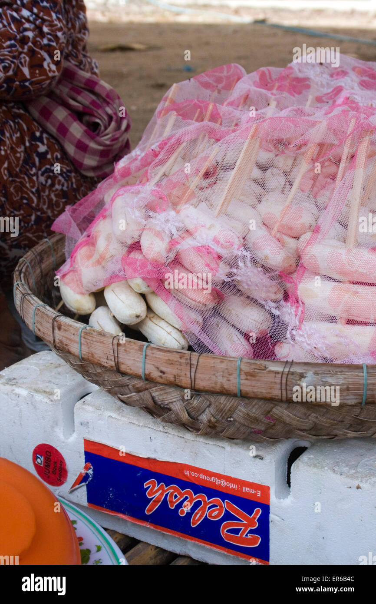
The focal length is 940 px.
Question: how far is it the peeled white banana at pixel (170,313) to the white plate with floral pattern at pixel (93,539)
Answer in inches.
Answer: 9.8 inches

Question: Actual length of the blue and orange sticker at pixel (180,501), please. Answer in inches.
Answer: 8.4 inches

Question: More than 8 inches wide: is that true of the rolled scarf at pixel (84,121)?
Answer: no

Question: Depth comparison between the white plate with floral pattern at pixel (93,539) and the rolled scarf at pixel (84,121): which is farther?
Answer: the rolled scarf

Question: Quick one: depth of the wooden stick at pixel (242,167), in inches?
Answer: 40.6 inches

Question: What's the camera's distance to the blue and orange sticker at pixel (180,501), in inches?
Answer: 41.0 inches

